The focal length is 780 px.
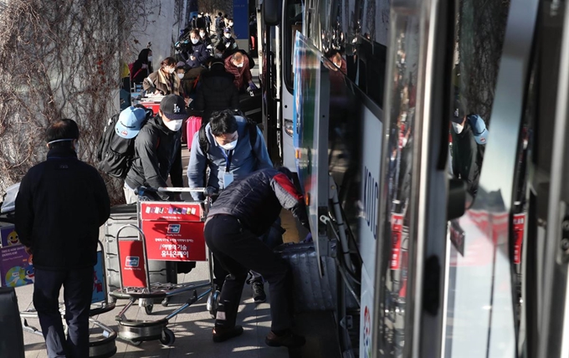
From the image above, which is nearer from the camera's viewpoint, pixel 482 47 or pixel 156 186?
pixel 482 47

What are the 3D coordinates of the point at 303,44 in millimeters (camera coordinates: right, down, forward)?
(139, -989, 5723)

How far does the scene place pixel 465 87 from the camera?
2.13 metres

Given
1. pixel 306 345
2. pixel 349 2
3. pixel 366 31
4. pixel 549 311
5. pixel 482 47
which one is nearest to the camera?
pixel 549 311

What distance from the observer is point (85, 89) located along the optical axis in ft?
30.2

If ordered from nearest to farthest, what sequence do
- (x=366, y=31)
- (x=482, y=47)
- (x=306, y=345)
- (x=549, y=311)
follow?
(x=549, y=311) < (x=482, y=47) < (x=366, y=31) < (x=306, y=345)

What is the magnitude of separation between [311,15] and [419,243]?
5671mm

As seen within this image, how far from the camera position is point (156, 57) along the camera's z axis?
15258 mm

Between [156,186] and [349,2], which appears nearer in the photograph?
[349,2]

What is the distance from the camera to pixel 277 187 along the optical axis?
5277 millimetres

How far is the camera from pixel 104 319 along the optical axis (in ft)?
20.8

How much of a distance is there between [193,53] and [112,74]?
10937 millimetres

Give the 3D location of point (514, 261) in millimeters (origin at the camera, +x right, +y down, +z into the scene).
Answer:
(553, 198, 1870)

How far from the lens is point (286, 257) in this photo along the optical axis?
19.0 ft

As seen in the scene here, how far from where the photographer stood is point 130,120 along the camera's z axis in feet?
22.0

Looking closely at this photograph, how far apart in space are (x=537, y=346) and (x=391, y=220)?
0.45 meters

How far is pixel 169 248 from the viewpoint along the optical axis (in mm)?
5730

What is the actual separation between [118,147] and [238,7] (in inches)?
773

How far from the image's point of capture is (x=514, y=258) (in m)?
1.87

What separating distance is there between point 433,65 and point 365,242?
187cm

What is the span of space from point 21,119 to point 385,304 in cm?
733

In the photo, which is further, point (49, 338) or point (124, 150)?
point (124, 150)

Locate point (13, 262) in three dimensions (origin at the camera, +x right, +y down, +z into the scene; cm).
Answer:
(-184, 57, 528)
